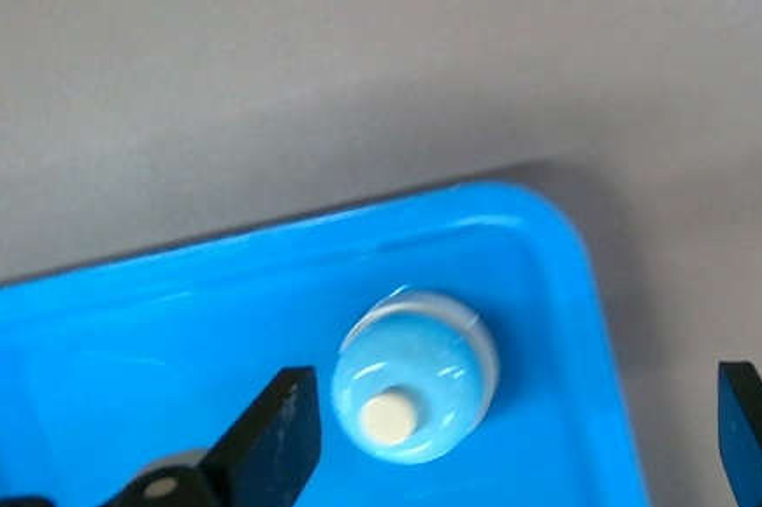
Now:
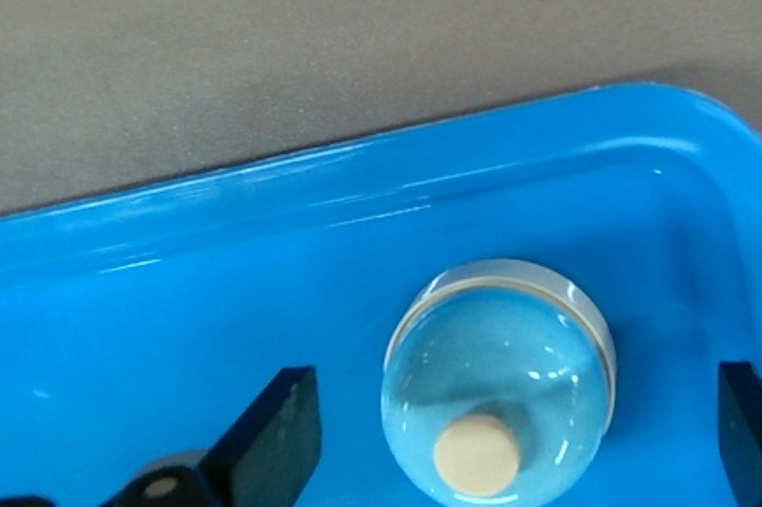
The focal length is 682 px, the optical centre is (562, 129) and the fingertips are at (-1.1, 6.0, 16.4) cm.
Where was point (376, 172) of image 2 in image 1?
[333, 237]
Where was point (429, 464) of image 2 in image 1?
[360, 425]
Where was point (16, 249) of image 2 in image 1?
[102, 288]
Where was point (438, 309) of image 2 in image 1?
[373, 324]
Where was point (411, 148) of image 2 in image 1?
[353, 222]
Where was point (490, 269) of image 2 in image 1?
[407, 298]
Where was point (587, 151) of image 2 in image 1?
[461, 224]
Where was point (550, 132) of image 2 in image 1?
[436, 213]
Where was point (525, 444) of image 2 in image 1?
[420, 411]
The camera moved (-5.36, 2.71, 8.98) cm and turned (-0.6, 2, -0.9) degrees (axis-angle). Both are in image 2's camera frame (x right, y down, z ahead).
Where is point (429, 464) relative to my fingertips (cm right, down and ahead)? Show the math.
Match in image 1: (360, 425)
Lens distortion: small
Corrected for the turn = (360, 425) rotated by (0.6, -2, 0.9) degrees = (330, 416)
Shift in x = 330 - 429 = -99 px
Pixels from centre = 330 - 562 = -232 px
Depth = (focal length × move right - pixels from centre × move ahead) / shift = (682 × (-5.36) - (-232) × 8.98) / (-99) = (-3655.52 - (-2083.36)) / (-99) = -1572.16 / (-99) = 15.9 cm
Right of the camera = (x - centre x) × depth / focal length = (429 - 562) × 15.9 / 682 = -3.1 cm
Down from the camera = (y - centre y) × depth / focal length = (464 - 129) × 15.9 / 682 = 7.8 cm
From the fingertips = (right, down, depth) - fingertips = (-3.1, 7.8, 15.9) - (-1.1, 6.0, 16.4) = (-2.0, 1.8, -0.5) cm
Between the fingers? no
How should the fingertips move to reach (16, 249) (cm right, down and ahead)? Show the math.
Match in image 1: (102, 288)
Lens distortion: small
Corrected for the turn = (102, 288) rotated by (0.6, -2, 0.9) degrees = (65, 277)
Shift in x = 65 - 16 = 49 px
Pixels from centre = 65 - 562 = -497 px
Depth = (focal length × move right - pixels from centre × move ahead) / shift = (682 × (-5.36) - (-497) × 8.98) / 49 = (-3655.52 - (-4463.06)) / 49 = 807.54 / 49 = 16.5 cm
Right of the camera ≈ -13.4 cm
Down from the camera ≈ 2.9 cm
From the fingertips = (right, down, depth) - fingertips = (-13.4, 2.9, 16.5) - (-1.1, 6.0, 16.4) = (-12.3, -3.1, 0.1) cm
Between the fingers? no
